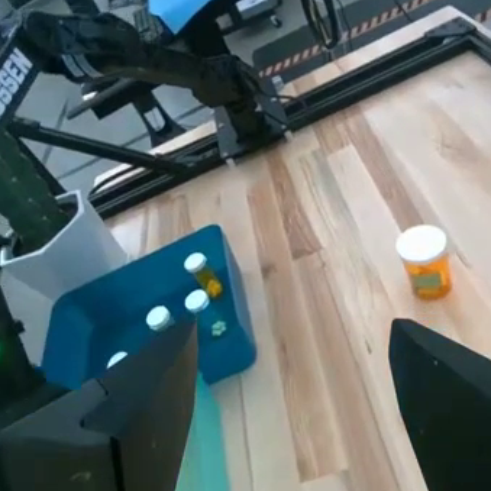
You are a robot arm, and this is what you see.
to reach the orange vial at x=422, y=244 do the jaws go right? Yes.
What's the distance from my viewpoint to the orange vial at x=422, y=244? 0.434 meters.
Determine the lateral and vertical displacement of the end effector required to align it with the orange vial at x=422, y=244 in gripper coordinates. Right: 0.150 meters / down: 0.083 meters.
